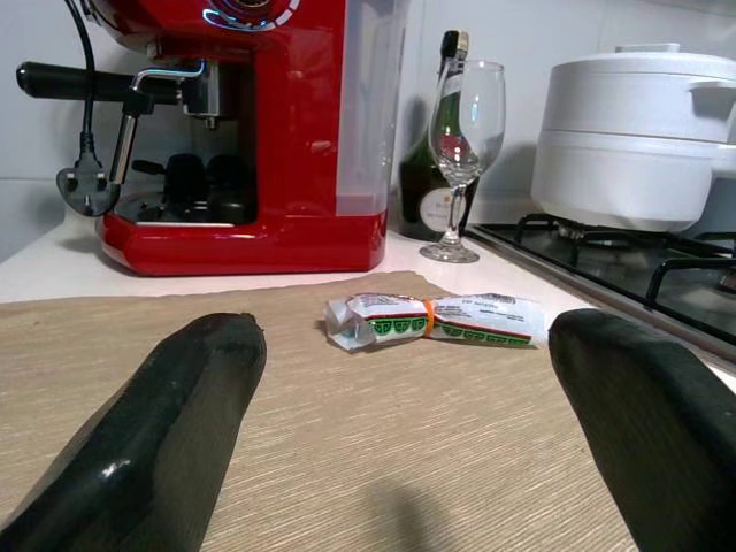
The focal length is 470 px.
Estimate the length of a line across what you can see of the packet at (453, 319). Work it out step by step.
Actual size ≈ 13.9 cm
Endpoints: (325, 322), (543, 317)
Size in the image = sqrt((543 - 325)^2 + (322 - 317)^2) = 218 px
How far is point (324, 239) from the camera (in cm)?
41.2
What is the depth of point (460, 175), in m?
0.49
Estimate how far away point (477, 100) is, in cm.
46.0
